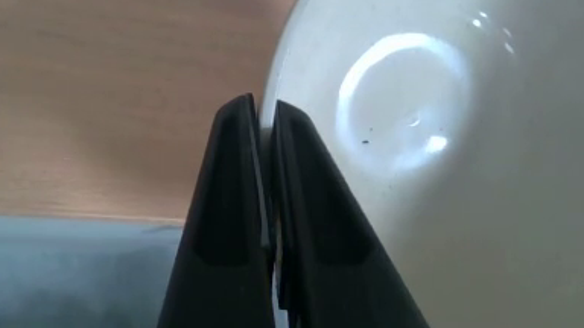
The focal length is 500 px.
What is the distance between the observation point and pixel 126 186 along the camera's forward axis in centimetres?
19.7

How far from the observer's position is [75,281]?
2.853 ft

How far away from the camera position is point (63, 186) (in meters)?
0.183

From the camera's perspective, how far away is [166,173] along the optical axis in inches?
8.15

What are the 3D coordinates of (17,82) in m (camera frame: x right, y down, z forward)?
(-0.106, -0.031, 0.177)

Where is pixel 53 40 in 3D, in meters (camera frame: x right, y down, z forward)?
(-0.097, -0.050, 0.187)

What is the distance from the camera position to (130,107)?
0.658ft

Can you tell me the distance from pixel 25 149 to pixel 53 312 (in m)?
0.788

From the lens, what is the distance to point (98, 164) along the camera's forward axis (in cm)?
19.1

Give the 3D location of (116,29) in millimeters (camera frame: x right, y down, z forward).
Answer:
(-76, -58, 202)

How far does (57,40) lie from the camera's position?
188 millimetres

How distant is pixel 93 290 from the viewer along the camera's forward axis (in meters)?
0.887

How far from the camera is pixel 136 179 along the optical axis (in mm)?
199
